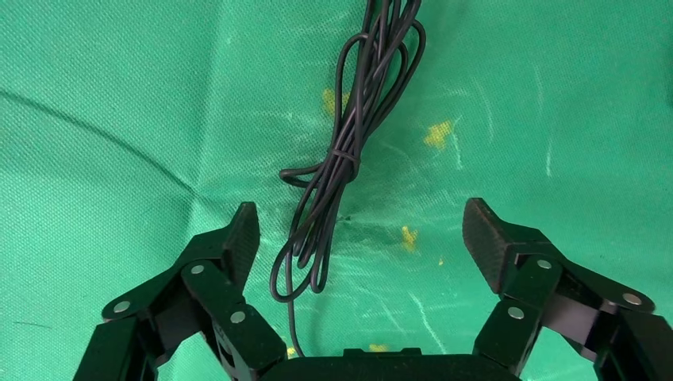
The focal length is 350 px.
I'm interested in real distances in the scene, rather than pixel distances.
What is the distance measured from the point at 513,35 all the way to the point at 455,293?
147 millimetres

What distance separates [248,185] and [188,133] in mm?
36

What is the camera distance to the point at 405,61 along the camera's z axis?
0.162 m

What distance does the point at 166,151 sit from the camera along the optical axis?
0.523ft

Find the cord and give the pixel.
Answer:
[343, 158]

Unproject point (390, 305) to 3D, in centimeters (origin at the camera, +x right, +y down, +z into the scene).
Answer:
(3.1, 6.6, 20.7)

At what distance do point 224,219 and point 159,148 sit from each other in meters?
0.045

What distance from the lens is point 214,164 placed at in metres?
0.165

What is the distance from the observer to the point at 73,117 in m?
0.149

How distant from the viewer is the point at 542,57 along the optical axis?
0.176 m

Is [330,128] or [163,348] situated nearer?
[163,348]

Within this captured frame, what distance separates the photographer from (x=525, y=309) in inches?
3.32

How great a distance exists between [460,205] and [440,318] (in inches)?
3.00

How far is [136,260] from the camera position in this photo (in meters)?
0.172

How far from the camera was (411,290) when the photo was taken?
20.6 centimetres

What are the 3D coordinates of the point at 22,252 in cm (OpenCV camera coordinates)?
(-14.9, 2.8, 16.2)

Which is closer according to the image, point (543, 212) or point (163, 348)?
point (163, 348)
